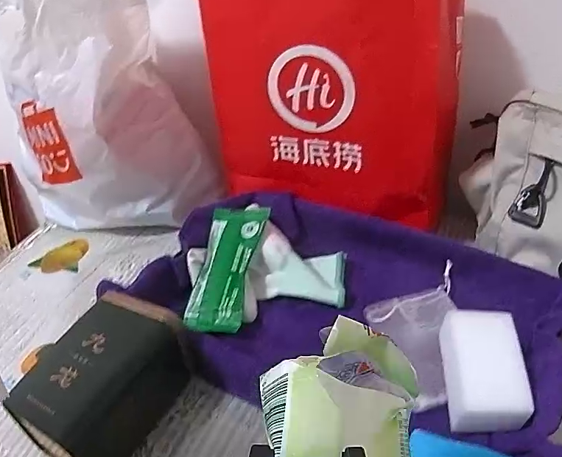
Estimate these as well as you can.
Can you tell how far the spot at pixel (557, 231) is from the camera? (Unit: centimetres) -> ~33.9 cm.
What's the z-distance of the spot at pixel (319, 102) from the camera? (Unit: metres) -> ~0.411 m.
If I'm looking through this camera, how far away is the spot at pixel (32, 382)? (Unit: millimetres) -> ~256 mm.
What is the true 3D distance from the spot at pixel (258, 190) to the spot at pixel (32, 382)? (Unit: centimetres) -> ~31.4 cm.
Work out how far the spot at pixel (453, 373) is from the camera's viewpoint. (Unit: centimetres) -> ~26.8 cm.
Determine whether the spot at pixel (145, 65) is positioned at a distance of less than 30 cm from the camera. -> No.
